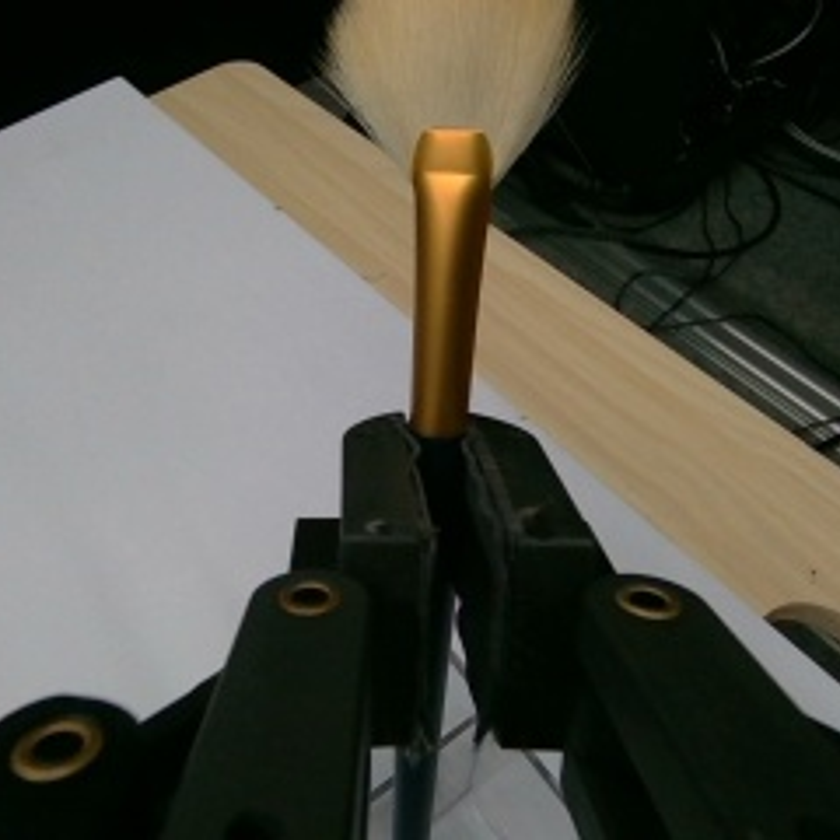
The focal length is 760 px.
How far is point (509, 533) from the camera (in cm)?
7.6
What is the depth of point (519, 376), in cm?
39.0
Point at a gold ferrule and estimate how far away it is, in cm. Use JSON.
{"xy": [453, 155], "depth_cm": 8.4}
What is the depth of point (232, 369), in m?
0.38
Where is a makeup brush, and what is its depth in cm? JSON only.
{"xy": [446, 68], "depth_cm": 8.6}
